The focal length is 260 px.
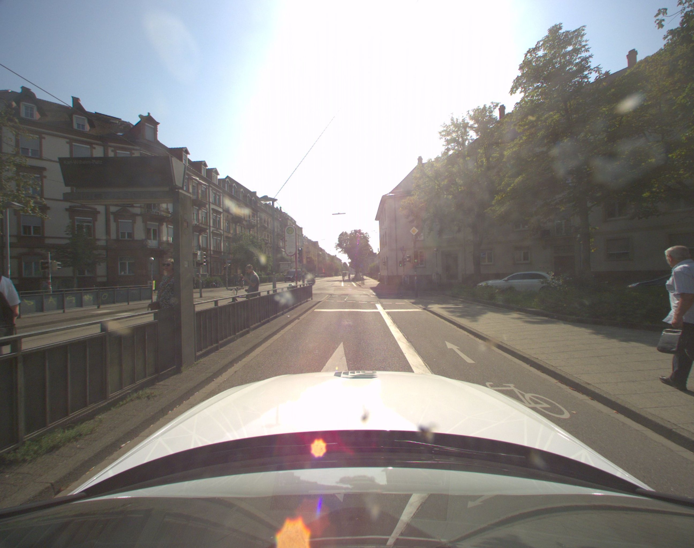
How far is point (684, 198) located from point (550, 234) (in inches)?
290

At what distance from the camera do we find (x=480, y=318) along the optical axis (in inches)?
315

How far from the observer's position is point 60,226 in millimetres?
24960

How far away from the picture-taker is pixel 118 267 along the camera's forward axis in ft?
89.6

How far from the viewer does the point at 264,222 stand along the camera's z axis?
62471 mm

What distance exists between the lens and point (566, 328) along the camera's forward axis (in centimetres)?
605

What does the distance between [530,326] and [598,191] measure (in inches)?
226

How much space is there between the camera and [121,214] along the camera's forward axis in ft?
89.3

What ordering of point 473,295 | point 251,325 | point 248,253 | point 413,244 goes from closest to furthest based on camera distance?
point 251,325 < point 473,295 < point 413,244 < point 248,253

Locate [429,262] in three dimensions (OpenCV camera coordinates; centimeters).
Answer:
(860, -106, 2865)

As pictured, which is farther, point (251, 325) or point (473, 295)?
point (473, 295)

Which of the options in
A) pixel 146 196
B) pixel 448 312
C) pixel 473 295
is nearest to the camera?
pixel 146 196

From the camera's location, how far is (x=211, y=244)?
39757 mm

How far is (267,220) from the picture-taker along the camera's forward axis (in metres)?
65.6

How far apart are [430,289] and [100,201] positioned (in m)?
22.5

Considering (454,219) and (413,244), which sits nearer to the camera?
(454,219)

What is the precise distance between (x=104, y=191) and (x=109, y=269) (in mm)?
31099

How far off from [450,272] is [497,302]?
61.3ft

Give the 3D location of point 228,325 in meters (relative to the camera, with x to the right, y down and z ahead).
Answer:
(-2.52, 1.07, 5.29)

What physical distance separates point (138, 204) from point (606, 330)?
9423 millimetres

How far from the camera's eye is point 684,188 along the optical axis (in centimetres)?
1498

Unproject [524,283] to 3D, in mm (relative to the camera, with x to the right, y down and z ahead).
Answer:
(9717, 595, 14577)
